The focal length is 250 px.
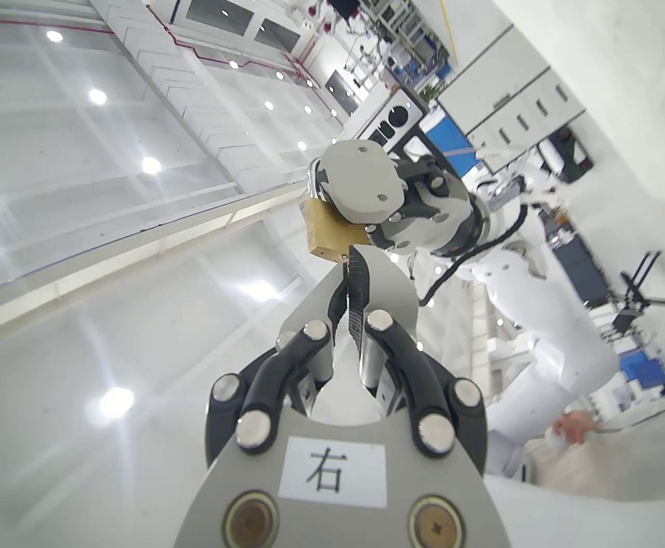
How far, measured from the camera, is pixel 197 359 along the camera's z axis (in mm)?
2732

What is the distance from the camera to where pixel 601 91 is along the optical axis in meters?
0.312

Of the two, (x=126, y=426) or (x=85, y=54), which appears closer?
(x=126, y=426)

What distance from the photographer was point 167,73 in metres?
3.732

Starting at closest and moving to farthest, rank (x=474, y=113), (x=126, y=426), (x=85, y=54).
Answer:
(x=474, y=113)
(x=126, y=426)
(x=85, y=54)

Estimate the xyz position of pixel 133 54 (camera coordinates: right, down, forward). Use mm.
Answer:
(-3316, -3330, 3632)

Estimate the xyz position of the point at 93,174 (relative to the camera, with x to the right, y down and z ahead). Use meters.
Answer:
(-3.094, -1.083, 2.903)

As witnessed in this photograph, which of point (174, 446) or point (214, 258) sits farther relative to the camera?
point (214, 258)

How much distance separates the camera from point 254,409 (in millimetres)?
65

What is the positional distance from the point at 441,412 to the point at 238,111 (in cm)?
547.1

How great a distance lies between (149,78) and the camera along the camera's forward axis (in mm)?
3753

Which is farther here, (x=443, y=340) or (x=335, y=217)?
(x=443, y=340)

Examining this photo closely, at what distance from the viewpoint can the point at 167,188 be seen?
348.1cm

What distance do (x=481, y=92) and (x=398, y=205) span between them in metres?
2.040

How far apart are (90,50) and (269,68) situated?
12.440 ft

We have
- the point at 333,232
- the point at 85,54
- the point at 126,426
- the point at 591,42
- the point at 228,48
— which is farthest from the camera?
the point at 228,48

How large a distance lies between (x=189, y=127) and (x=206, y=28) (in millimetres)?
2787

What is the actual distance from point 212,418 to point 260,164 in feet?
15.719

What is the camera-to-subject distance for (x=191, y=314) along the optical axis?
2893 millimetres

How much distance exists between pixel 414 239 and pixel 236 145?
15.539ft

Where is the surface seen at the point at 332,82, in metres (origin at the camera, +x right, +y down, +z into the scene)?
(-0.115, -4.669, 6.421)

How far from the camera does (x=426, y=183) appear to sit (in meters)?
0.178

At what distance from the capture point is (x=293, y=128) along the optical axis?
550.9 cm
